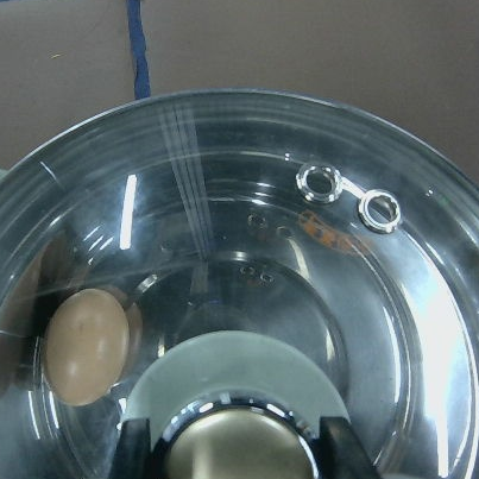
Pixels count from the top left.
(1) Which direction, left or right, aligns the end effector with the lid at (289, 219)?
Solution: right
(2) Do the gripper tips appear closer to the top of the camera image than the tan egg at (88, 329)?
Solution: no
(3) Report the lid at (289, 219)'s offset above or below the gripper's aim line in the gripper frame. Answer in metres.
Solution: 0.062 m up
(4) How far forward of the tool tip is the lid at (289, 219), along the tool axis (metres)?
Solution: 0.081 m
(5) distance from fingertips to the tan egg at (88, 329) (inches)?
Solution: 4.7 in
